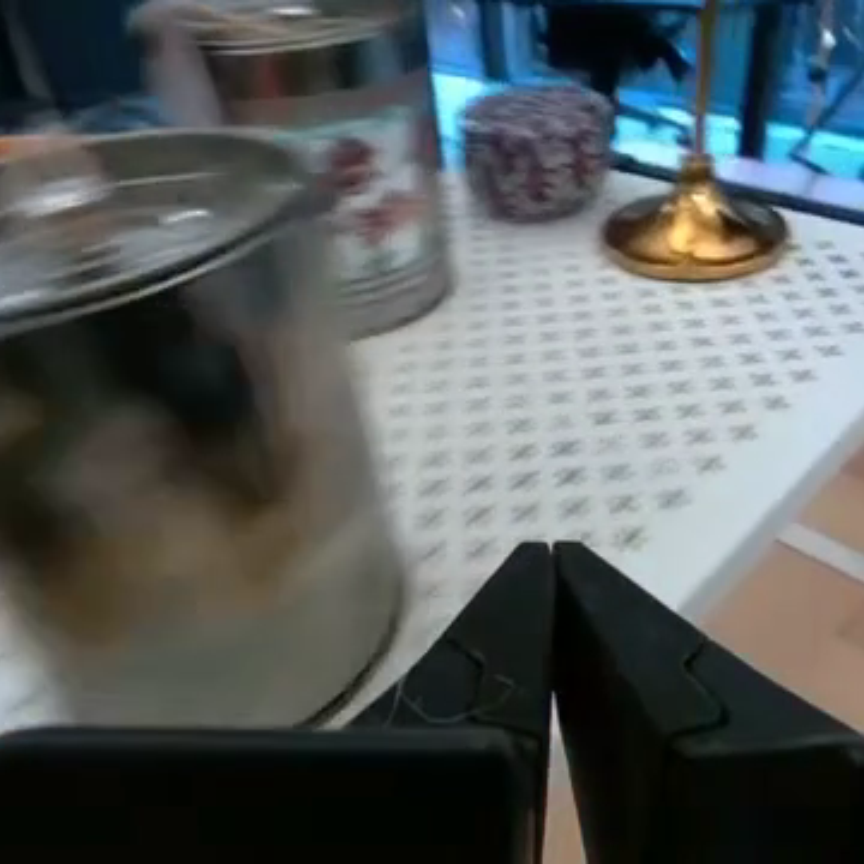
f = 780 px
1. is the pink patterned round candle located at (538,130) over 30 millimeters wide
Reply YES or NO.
YES
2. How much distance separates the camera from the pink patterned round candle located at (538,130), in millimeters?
287 millimeters
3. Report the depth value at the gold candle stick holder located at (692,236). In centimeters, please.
26.9 centimeters
